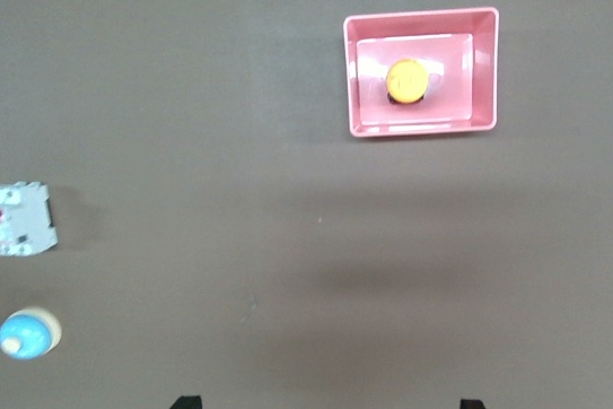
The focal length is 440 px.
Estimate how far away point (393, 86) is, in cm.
40.6
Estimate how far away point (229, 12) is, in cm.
46.3
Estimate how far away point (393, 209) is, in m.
0.522
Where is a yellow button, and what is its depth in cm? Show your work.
Pixel: (408, 77)
Opposite edges: (407, 59), (407, 103)
Span in pixels = 103 - 59 = 44 px
Actual span ~ 3.9 cm
Distance from the camera = focal length * actual span / span in pixels = 440 * 3.9 / 44 = 39.0 cm
